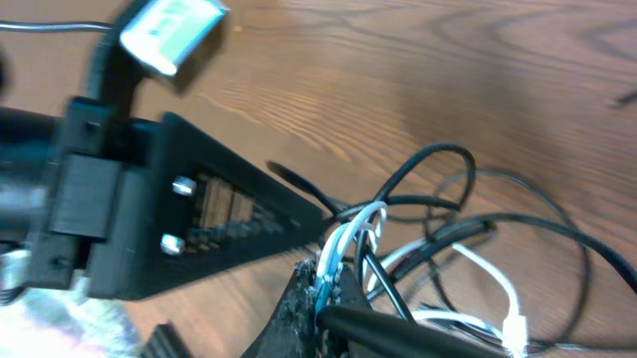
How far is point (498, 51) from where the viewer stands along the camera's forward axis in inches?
16.74

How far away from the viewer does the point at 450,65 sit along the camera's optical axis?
45.5 cm

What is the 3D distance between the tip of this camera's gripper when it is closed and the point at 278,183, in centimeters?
5.5

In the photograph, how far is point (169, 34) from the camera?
136 millimetres

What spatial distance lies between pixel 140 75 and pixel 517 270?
36.2 centimetres

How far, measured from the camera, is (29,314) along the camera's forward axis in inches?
29.16

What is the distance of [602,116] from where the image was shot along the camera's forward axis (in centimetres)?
33.4

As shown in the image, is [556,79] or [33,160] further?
[556,79]

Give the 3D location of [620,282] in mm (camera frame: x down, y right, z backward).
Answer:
(93, 267, -280)

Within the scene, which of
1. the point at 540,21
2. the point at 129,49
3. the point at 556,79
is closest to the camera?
the point at 129,49

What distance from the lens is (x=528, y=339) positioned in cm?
29.8

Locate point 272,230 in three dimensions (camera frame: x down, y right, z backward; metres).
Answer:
(0.022, -0.018, -0.137)

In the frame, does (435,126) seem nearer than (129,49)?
No

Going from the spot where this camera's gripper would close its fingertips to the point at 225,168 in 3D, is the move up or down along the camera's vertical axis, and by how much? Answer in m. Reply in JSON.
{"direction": "up", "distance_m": 0.038}

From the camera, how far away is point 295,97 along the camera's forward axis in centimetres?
60.4

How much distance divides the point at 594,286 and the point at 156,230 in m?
0.36

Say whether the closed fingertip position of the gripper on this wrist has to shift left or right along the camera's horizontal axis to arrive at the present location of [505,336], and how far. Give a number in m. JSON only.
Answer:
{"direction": "right", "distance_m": 0.181}

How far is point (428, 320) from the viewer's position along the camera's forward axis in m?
0.35

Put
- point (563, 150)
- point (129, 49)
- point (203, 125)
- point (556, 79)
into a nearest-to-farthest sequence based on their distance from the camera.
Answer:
point (129, 49) → point (563, 150) → point (556, 79) → point (203, 125)

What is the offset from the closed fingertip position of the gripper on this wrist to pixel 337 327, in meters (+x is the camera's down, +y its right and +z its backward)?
(-0.007, 0.004, 0.035)

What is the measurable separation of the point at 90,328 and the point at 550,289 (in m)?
1.02

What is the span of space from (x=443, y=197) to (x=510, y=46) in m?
0.22

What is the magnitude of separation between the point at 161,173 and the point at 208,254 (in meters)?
0.04

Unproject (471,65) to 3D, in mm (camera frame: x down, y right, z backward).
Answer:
(-153, 213, -438)

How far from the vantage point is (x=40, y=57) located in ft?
1.94

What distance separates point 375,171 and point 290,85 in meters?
0.28

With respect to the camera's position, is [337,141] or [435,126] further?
[337,141]
